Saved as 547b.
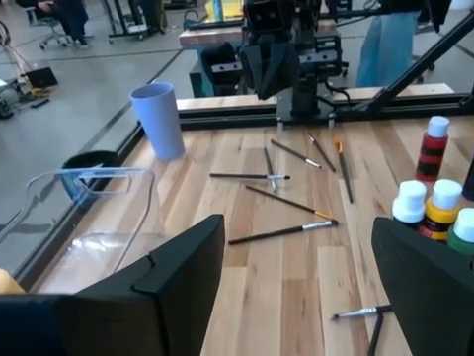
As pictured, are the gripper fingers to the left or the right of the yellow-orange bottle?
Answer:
Left.
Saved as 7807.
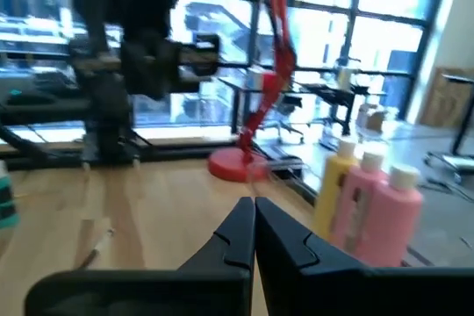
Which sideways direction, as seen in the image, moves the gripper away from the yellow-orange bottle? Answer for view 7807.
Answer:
Left.
